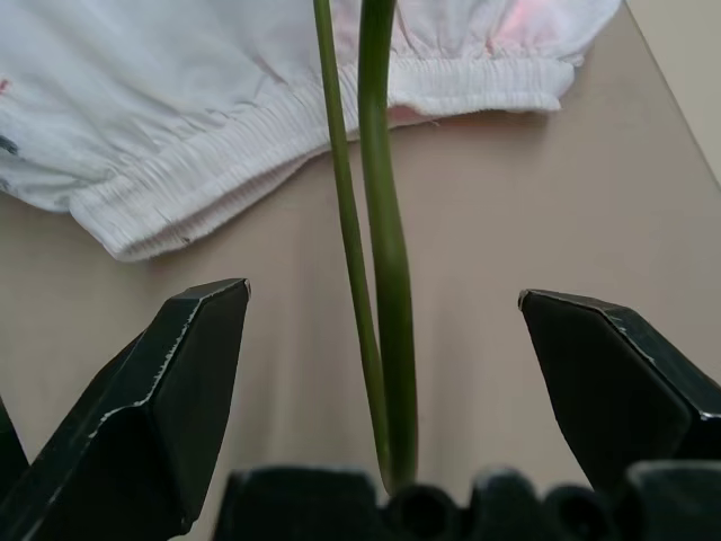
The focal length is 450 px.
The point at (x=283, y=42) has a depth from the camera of 19 cm.
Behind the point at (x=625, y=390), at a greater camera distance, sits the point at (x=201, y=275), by 10 cm.
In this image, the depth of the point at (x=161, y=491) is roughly 6 cm.
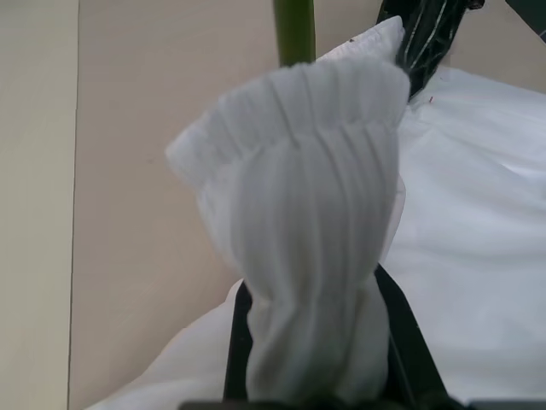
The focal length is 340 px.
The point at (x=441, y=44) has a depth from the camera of 18 cm.
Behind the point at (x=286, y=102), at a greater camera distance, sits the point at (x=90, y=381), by 14 cm.
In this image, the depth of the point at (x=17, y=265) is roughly 26 cm.
